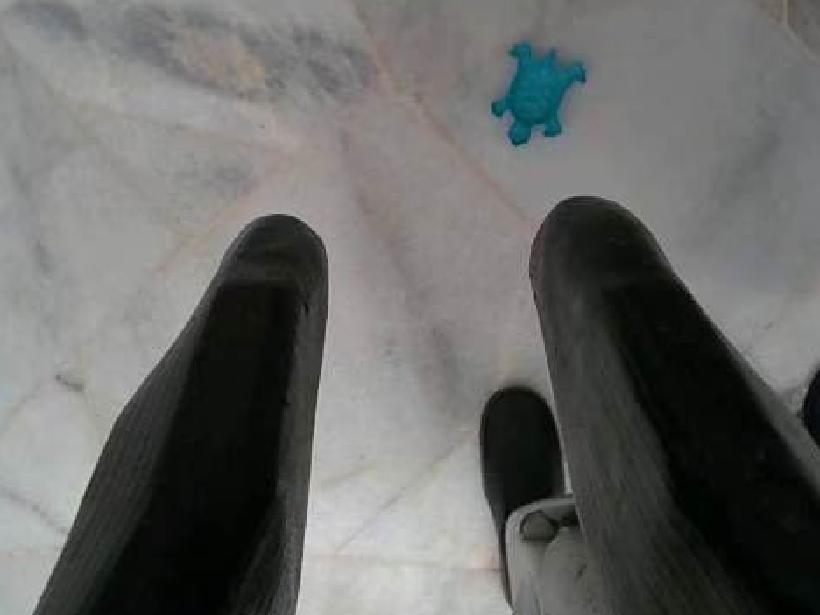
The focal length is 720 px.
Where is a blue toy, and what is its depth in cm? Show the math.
Position in the image: (542, 79)
Opposite edges: (521, 145), (553, 50)
Apparent span = sqrt((553 - 521)^2 + (145 - 50)^2) = 100 px
Physical span: about 9.3 cm
Distance = focal length * physical span / apparent span = 720 * 9.3 / 100 = 67.0 cm
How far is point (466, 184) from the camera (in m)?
0.662
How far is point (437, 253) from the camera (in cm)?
66.1
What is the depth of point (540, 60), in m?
0.661
